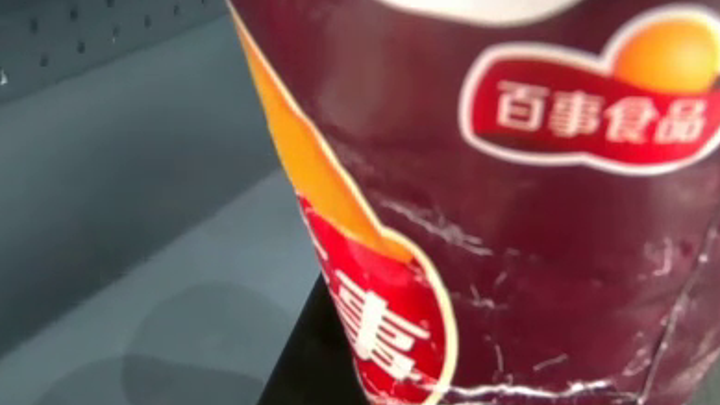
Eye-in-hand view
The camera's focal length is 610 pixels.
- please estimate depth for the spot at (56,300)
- Roughly 297 millimeters from the viewpoint.
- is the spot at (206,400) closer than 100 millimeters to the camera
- No.
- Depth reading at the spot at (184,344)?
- 290 millimeters from the camera.
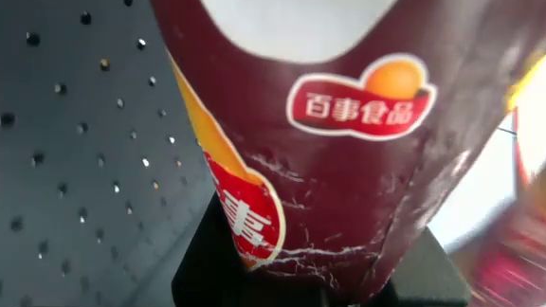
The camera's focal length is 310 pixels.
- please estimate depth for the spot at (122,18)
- Roughly 159 millimeters from the viewpoint.
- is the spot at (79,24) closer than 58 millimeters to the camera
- No.
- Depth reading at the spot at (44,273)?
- 165 millimeters from the camera.
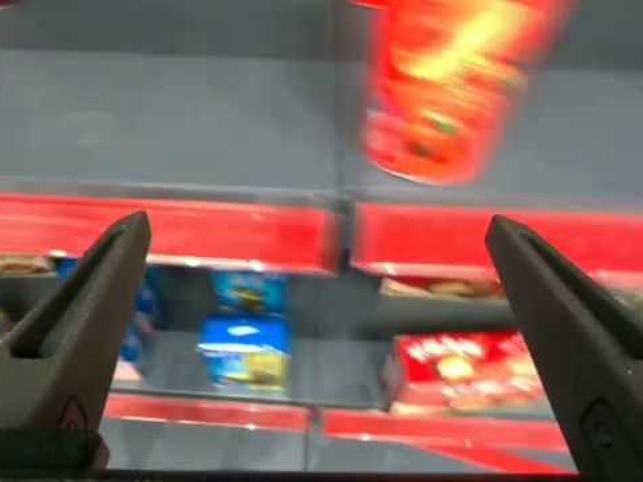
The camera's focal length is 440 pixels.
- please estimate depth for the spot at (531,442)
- Roughly 570 millimeters from the viewpoint.
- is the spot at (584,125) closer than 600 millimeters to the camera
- Yes.
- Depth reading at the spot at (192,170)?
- 277 millimeters from the camera.
